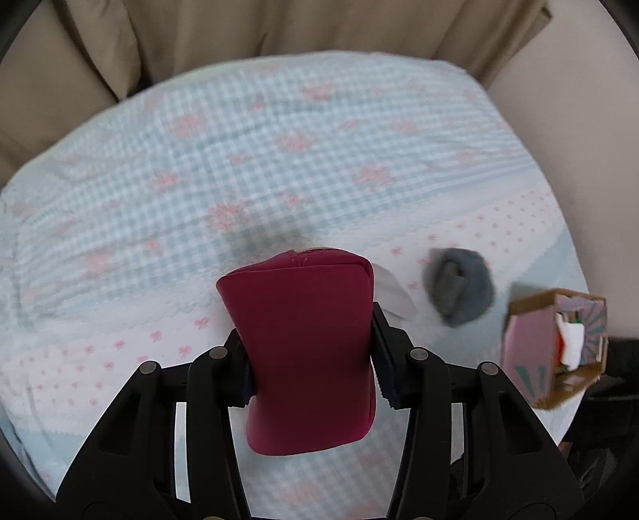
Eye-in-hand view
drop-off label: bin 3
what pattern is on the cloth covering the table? It has pale blue and white gingham checks with pink flowers and small hearts.
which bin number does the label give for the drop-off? bin 3
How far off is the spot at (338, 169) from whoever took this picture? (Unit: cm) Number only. 34.4
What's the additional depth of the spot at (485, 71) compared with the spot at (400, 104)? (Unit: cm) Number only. 14.4
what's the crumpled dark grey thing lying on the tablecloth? a bunched-up cloth, maybe a sock
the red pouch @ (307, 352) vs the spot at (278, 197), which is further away spot at (278, 197)
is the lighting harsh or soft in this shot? It's soft and a bit dim, with no harsh glare.
